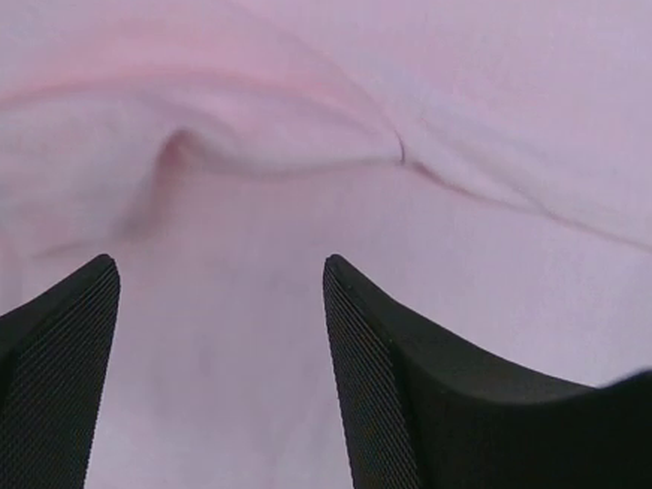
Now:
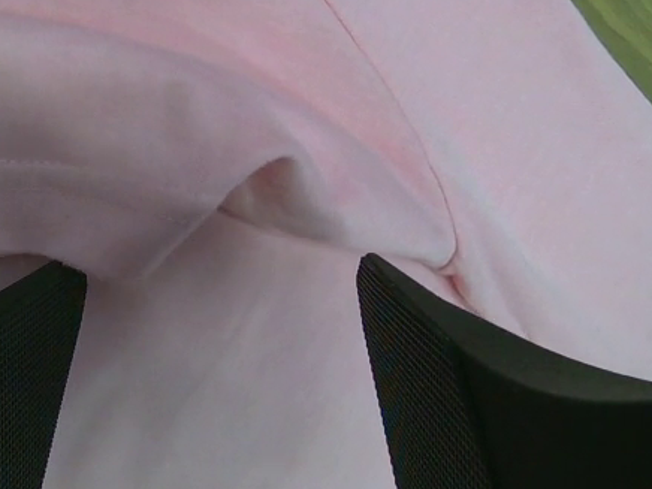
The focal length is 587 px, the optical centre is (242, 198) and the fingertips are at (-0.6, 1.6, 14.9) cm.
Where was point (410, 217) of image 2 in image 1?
[336, 133]
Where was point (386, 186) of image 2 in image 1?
[303, 117]
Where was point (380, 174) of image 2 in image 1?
[296, 110]
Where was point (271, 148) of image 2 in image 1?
[167, 127]
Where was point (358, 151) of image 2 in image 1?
[271, 101]
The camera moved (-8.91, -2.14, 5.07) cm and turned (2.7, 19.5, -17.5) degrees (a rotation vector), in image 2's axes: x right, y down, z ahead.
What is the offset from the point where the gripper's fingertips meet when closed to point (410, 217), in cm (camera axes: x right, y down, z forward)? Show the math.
Same point in image 1: (336, 133)
Lens distortion: small
Corrected for the turn = (336, 133) rotated by (-2.7, -19.5, 17.5) degrees = (148, 161)
Parallax in x = 148 - 410 = -262 px
Pixels from centre = 148 - 242 = -94 px
Depth = (focal length * move right - pixels from centre * move ahead) / parallax = (587 * (-8.91) - (-94) * 5.07) / (-262) = (-5230.17 - (-476.58)) / (-262) = -4753.59 / (-262) = 18.1 cm
Right of the camera = (x - centre x) * depth / focal length = (410 - 242) * 18.1 / 587 = 5.2 cm
Down from the camera = (y - centre y) * depth / focal length = (217 - 198) * 18.1 / 587 = 0.6 cm
Offset = (right, down, depth) - fingertips = (5.2, 0.6, 18.1) - (-0.6, 1.6, 14.9) = (5.8, -1.0, 3.2) cm
Would the fingertips close on that exact spot? no
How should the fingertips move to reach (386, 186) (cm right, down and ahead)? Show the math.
Same point in image 1: (303, 117)
Lens distortion: small
Corrected for the turn = (303, 117) rotated by (-2.7, -19.5, 17.5) degrees = (122, 135)
Parallax in x = 122 - 386 = -264 px
Pixels from centre = 122 - 242 = -120 px
Depth = (focal length * move right - pixels from centre * move ahead) / parallax = (587 * (-8.91) - (-120) * 5.07) / (-264) = (-5230.17 - (-608.4)) / (-264) = -4621.77 / (-264) = 17.5 cm
Right of the camera = (x - centre x) * depth / focal length = (386 - 242) * 17.5 / 587 = 4.3 cm
Down from the camera = (y - centre y) * depth / focal length = (186 - 198) * 17.5 / 587 = -0.4 cm
Offset = (right, down, depth) - fingertips = (4.3, -0.4, 17.5) - (-0.6, 1.6, 14.9) = (4.9, -2.0, 2.6) cm
Would the fingertips close on that exact spot? no
